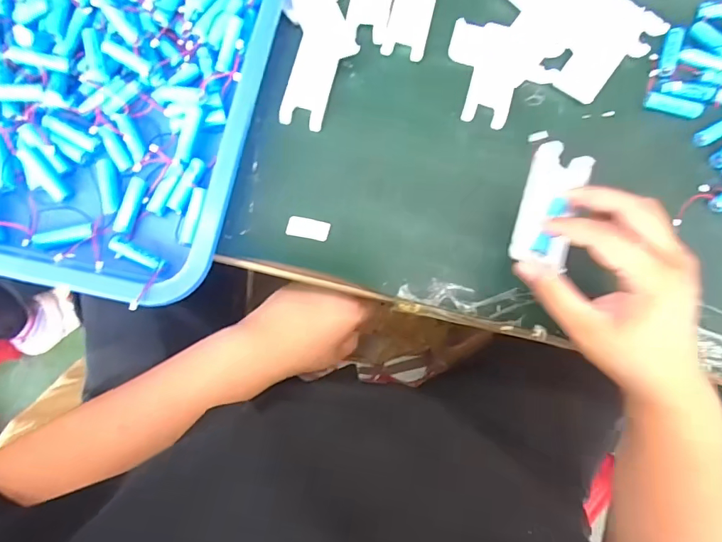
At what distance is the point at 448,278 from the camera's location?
0.403 metres

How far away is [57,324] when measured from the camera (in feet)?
3.420

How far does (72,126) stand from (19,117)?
45mm

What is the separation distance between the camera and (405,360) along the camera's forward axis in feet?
2.001

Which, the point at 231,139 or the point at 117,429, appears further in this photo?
the point at 231,139

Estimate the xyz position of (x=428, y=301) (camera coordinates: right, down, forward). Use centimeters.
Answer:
(5.8, 2.7, 39.3)

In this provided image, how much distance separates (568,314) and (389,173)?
0.643 ft

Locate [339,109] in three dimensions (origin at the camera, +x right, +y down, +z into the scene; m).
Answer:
(-0.020, -0.152, 0.428)

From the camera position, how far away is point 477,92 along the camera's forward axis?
16.84 inches

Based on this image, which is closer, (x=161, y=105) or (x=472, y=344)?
(x=161, y=105)

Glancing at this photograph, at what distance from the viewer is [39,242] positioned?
0.379 metres

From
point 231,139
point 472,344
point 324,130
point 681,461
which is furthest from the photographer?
point 472,344

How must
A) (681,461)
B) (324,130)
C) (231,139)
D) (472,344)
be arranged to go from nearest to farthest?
(681,461), (231,139), (324,130), (472,344)

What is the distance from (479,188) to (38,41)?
40.3cm

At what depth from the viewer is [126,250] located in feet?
1.254

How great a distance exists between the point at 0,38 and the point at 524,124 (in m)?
0.476

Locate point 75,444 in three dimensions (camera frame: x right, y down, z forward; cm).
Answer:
(-19.5, 11.9, 31.1)

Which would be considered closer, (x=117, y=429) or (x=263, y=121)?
(x=117, y=429)

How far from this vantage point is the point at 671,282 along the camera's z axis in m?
0.293

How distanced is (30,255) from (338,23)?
34.5 cm

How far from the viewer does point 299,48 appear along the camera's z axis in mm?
431

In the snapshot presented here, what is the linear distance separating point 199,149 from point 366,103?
159 mm

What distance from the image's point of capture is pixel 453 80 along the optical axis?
433mm
